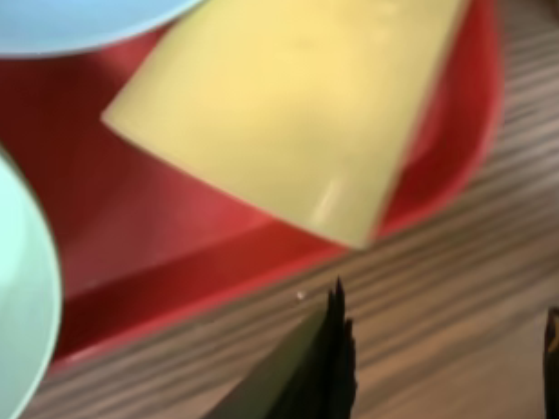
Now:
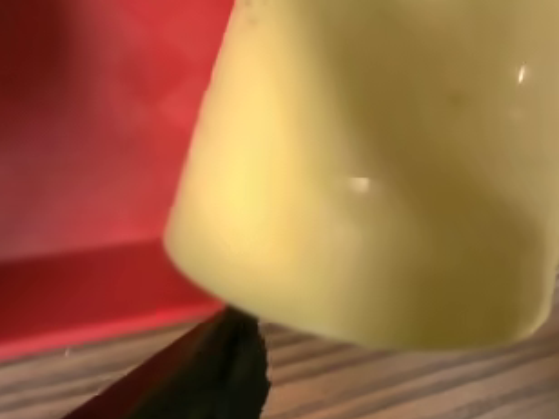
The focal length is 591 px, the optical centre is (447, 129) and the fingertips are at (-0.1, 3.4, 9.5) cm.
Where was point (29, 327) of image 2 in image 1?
[174, 304]
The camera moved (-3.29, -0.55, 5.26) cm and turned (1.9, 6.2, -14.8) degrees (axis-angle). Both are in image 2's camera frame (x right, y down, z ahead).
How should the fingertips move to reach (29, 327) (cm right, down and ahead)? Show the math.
Match in image 1: (174, 304)
Lens distortion: small
Without the rotation = (174, 304) rotated by (-1.9, -6.2, 14.8) degrees = (48, 247)
Disparity in y = 247 - 327 = -80 px
Pixels from centre = 247 - 129 = 118 px
Depth = (focal length * move down - pixels from centre * move ahead) / disparity = (591 * (-0.55) - 118 * 5.26) / (-80) = (-325.05 - 620.68) / (-80) = -945.73 / (-80) = 11.8 cm
Right of the camera: about -8.5 cm
Down from the camera: about 4.0 cm
Offset = (right, down, depth) - fingertips = (-8.5, 4.0, 11.8) - (-0.1, 3.4, 9.5) = (-8.4, 0.6, 2.3) cm
Is that point where the fingertips would close? no
